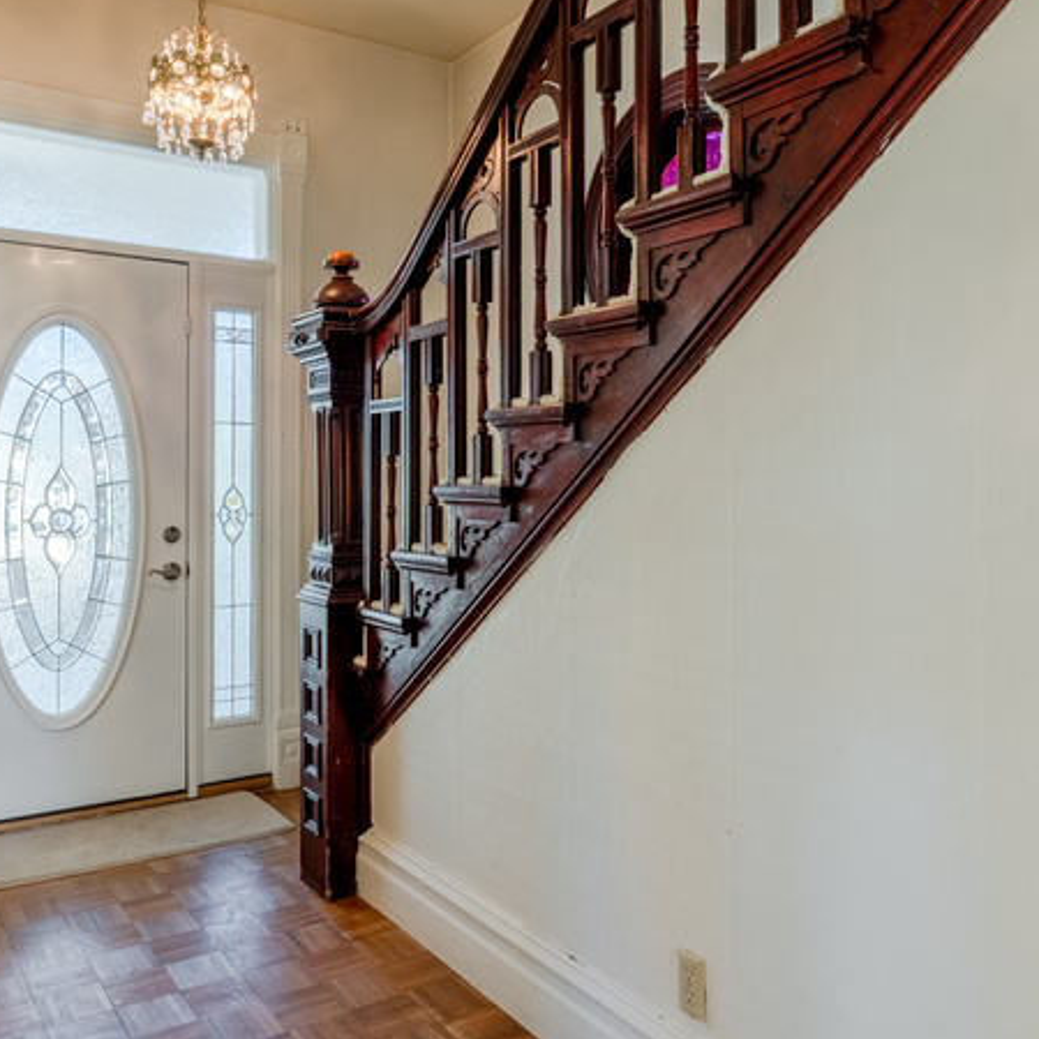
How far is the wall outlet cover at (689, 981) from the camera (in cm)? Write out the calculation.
Edge pixels: (691, 951), (694, 1020)
Real span ≈ 11.5 cm
Span in pixels = √((694 - 691)² + (1020 - 951)²) = 69 px
Focal length ≈ 1020 px
Distance = focal length · real span / span in pixels = 1020 · 11.5 / 69 = 170.0 cm
